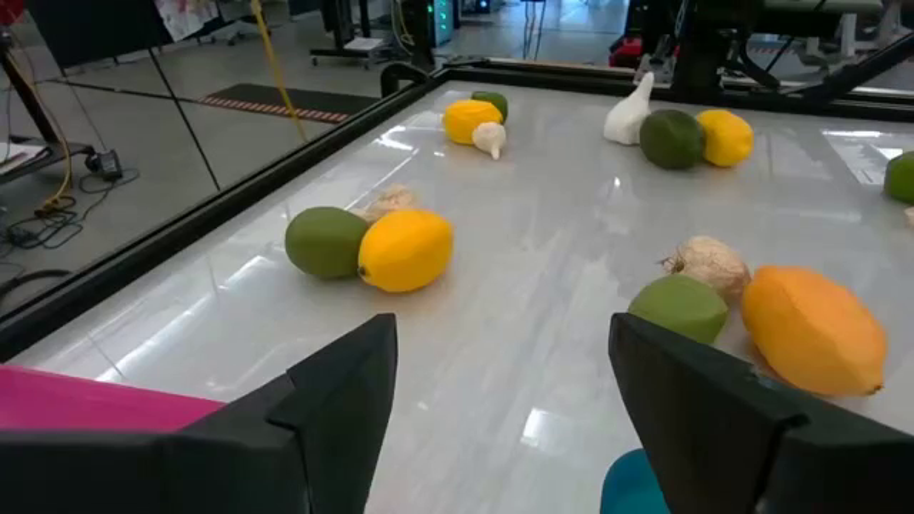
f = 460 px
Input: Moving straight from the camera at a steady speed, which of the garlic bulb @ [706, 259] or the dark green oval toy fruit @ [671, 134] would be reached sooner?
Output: the garlic bulb
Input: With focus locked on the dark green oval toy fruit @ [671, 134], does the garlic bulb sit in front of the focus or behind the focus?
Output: in front of the focus
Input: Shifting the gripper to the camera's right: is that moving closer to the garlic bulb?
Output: yes
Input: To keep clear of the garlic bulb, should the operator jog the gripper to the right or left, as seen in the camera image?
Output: left
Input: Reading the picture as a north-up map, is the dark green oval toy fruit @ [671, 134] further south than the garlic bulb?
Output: no
